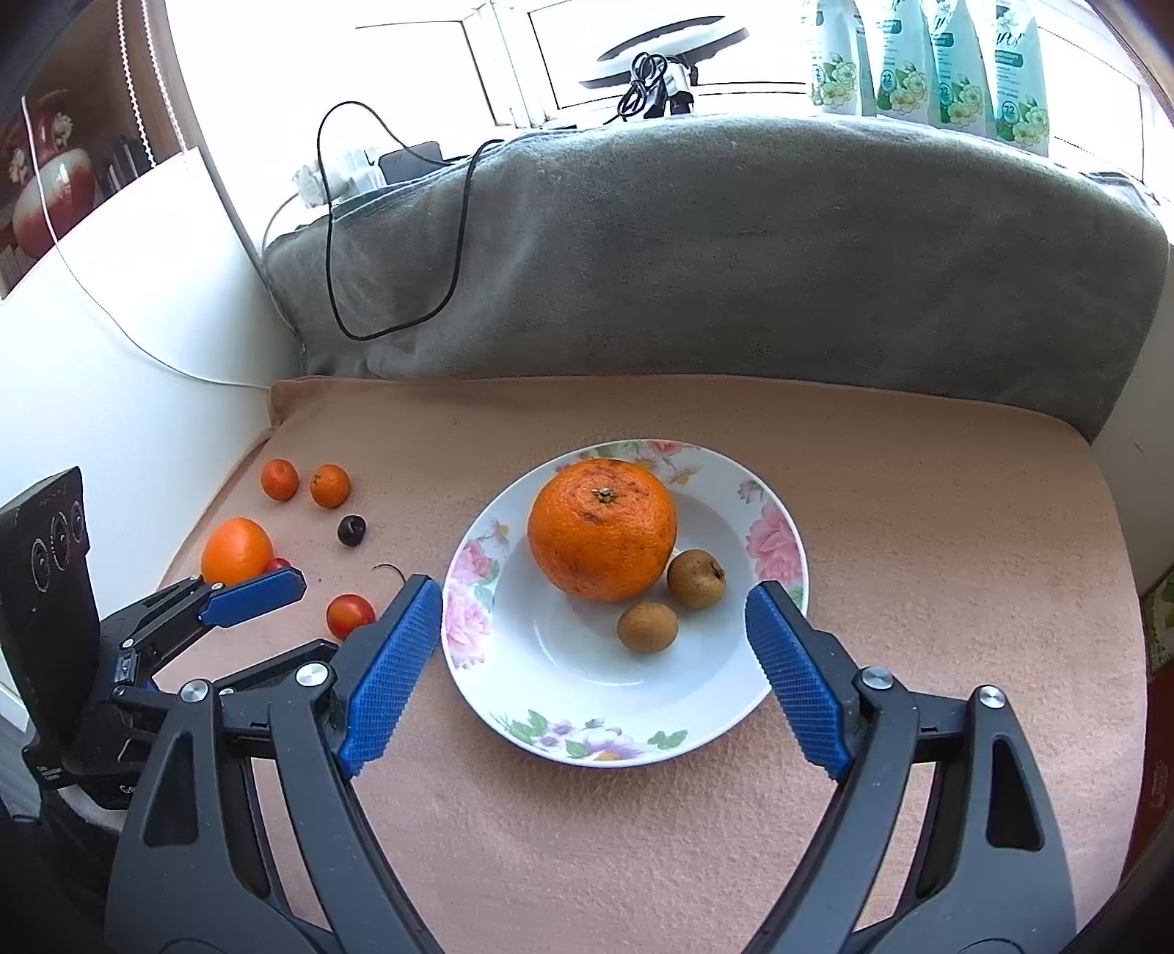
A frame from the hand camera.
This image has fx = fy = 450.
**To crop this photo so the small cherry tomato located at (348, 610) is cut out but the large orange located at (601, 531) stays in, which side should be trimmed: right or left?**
Left.

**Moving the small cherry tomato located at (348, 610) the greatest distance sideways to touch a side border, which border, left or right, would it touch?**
Right.

